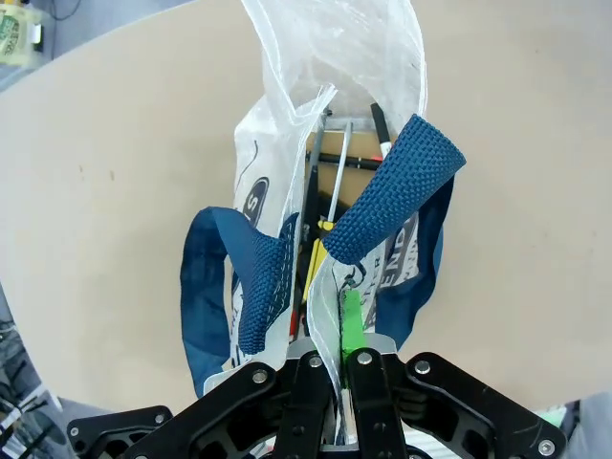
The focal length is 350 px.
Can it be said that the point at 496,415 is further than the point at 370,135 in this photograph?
No

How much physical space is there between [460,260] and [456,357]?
0.108m

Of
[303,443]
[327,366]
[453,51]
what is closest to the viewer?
[303,443]

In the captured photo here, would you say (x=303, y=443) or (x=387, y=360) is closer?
(x=303, y=443)

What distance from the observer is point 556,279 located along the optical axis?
0.956 ft

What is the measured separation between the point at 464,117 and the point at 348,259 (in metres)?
0.227

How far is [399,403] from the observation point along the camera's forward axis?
0.094 metres

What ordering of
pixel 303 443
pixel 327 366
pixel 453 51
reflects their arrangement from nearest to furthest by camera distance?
pixel 303 443 → pixel 327 366 → pixel 453 51

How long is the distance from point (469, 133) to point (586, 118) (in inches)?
5.62

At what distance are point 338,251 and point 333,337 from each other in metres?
0.028

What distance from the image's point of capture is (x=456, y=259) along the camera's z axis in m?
0.296

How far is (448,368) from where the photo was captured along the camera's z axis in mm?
90

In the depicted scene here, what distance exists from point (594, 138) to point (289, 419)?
0.372 metres

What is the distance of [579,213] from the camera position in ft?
0.903

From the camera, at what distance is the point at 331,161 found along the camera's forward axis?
0.932 feet

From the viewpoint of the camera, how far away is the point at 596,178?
0.871 ft

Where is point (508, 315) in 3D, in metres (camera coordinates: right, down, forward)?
(0.199, 0.079, 0.305)

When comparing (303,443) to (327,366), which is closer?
(303,443)

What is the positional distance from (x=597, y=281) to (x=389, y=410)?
0.365m

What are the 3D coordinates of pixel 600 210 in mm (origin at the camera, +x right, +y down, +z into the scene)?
(302, -26, 272)

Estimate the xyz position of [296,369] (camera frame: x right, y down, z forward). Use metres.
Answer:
(-0.004, 0.039, 0.096)

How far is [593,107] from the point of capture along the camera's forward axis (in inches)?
9.85

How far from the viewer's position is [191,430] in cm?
7.5
